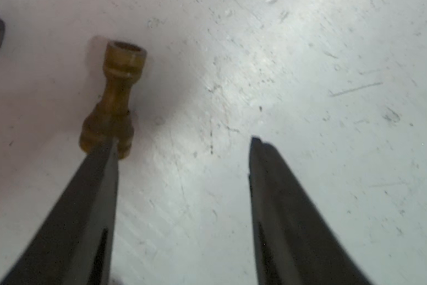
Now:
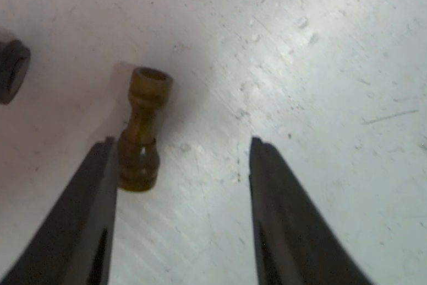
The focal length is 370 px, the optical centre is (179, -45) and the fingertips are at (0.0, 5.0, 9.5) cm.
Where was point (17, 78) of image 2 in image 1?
out of view
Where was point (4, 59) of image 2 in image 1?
out of view
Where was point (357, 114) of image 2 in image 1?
[325, 87]
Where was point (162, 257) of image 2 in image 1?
[136, 230]
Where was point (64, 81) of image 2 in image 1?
[39, 54]
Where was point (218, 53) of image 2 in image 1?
[191, 28]
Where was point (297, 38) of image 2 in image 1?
[268, 14]
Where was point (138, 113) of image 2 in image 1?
[113, 84]
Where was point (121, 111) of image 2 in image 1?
[95, 83]
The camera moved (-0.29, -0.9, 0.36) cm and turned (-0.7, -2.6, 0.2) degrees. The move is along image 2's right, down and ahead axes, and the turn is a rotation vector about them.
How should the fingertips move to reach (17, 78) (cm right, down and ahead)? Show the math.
In image 1: out of view, so can't triangulate
Depth by eye ~ 11.2 cm
Right of the camera ~ -4.9 cm
Down from the camera ~ 3.5 cm
From the fingertips = (right, down, depth) - fingertips = (-4.9, 3.5, 11.2) - (0.0, 5.0, 9.5) = (-4.9, -1.5, 1.7) cm
Between the fingers? no
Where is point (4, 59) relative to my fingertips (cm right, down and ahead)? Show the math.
In image 1: out of view, so can't triangulate
Depth by eye ~ 10.7 cm
Right of the camera ~ -5.1 cm
Down from the camera ~ 2.8 cm
From the fingertips = (right, down, depth) - fingertips = (-5.1, 2.8, 10.7) - (0.0, 5.0, 9.5) = (-5.1, -2.2, 1.2) cm
Between the fingers? no
